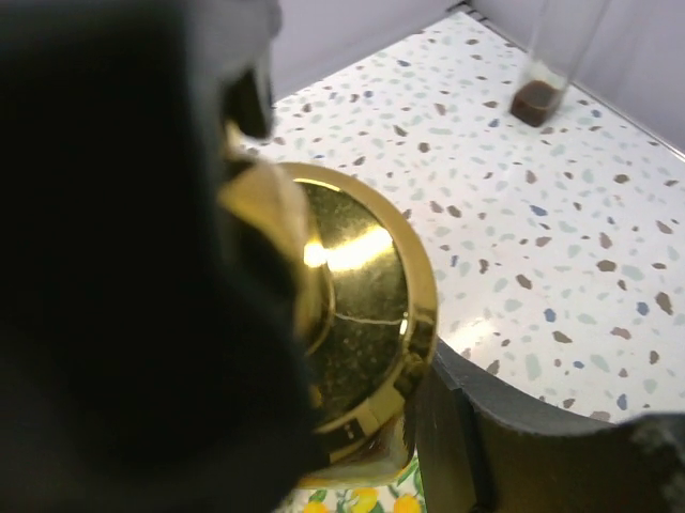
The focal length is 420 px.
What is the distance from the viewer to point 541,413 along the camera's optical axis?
0.071 metres

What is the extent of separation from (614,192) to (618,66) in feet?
0.735

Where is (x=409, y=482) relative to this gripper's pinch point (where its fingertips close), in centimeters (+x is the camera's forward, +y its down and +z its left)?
(18.2, 15.3, -5.6)

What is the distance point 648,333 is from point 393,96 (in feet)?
1.484

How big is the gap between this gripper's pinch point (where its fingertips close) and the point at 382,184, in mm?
422

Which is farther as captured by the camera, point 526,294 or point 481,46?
point 481,46

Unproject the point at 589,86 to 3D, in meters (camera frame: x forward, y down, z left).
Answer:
(0.651, -0.275, -0.378)

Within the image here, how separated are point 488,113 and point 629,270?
28.5 centimetres

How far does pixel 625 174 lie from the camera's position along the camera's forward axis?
53.3 cm

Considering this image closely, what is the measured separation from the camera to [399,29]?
70.7 cm

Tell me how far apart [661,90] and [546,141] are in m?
0.177

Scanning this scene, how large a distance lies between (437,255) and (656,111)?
1.326ft

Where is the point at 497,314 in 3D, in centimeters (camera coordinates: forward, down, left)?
(45.4, 6.0, -16.1)

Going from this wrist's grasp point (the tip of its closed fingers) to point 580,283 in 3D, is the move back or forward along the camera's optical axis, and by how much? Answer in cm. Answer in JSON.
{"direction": "forward", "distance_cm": 31.7}

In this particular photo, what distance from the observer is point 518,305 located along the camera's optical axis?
45.8 cm

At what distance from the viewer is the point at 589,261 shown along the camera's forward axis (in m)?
0.478

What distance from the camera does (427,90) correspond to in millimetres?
631

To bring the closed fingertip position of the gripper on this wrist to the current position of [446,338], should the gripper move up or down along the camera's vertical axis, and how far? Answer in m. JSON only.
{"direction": "down", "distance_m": 0.059}

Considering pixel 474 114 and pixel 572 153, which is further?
pixel 474 114

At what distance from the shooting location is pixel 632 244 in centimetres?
48.5

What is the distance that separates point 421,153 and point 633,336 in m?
0.332

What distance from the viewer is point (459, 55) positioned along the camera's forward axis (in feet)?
2.185

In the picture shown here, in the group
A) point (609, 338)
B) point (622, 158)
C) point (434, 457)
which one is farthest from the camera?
point (622, 158)

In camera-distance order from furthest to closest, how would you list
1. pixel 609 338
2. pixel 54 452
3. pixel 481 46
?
pixel 481 46 → pixel 609 338 → pixel 54 452

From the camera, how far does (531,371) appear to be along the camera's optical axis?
0.423 m

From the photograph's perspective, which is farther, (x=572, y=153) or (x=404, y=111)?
(x=404, y=111)

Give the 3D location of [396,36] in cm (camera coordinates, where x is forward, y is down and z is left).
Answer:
(70.3, -37.9, -8.0)
